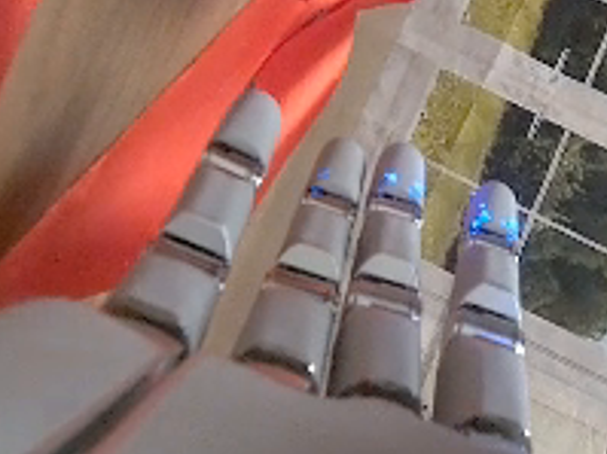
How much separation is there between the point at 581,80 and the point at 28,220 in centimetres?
50.1

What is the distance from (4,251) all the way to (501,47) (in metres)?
0.487

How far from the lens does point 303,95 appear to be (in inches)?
12.07

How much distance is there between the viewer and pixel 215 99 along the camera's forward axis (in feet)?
0.941

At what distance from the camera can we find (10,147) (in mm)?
189

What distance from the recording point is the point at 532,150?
22.77 inches

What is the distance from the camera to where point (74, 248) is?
0.754 ft

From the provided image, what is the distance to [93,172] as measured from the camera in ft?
0.753

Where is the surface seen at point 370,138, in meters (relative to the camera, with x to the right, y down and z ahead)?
(0.064, -0.073, 0.607)

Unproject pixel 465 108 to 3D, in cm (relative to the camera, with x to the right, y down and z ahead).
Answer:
(14.7, -9.9, 59.2)

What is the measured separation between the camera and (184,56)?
251 mm

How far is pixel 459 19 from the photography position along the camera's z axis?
1.961ft

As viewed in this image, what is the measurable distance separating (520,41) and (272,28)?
350 mm

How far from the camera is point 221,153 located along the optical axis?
145 mm

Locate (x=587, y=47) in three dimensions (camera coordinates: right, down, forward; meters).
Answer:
(0.256, -0.150, 0.574)

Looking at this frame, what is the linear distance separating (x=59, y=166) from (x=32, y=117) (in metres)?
0.024

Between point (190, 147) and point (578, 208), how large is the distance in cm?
40.9
